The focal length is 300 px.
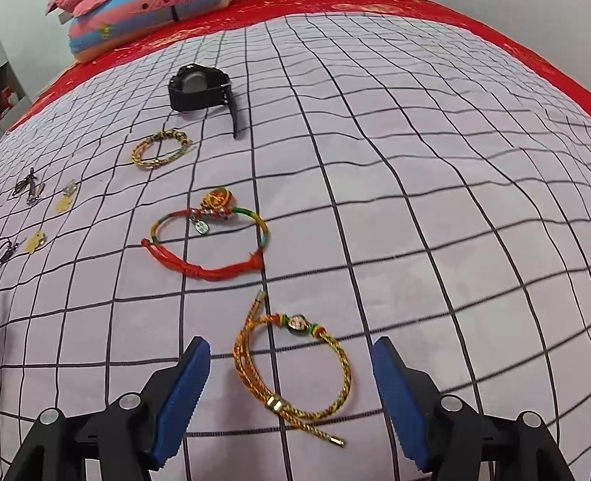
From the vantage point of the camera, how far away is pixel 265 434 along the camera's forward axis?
0.358 ft

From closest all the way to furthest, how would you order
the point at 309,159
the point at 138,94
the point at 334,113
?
the point at 309,159, the point at 334,113, the point at 138,94

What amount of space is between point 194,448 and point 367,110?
0.935ft

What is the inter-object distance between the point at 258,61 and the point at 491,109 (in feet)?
1.009

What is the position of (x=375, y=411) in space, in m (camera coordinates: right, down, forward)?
(0.036, 0.074, 0.111)

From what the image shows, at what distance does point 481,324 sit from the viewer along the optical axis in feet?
0.407

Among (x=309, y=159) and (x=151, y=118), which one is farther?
(x=151, y=118)

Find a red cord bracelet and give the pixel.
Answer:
(212, 239)

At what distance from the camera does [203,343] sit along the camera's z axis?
105mm

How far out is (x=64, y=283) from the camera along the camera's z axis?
16.7cm

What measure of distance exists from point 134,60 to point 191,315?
0.734m

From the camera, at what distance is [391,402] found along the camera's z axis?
0.085 meters

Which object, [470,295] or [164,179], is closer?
[470,295]

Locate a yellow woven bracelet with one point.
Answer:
[159,148]

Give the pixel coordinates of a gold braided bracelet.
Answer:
[294,370]

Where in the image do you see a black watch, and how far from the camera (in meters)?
[200, 88], 0.282 meters

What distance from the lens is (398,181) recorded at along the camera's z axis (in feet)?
0.609

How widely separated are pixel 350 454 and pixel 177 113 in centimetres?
34.5

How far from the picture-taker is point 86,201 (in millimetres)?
226

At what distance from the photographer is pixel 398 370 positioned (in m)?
0.087

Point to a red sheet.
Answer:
[479, 27]

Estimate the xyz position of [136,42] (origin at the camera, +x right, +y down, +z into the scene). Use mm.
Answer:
(-571, -750, 791)
